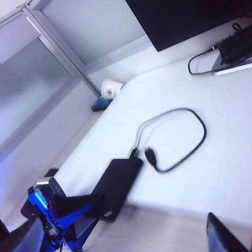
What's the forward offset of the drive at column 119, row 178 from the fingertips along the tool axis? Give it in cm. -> approx. 25.1 cm
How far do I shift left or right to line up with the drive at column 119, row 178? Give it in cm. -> left: 4.7 cm
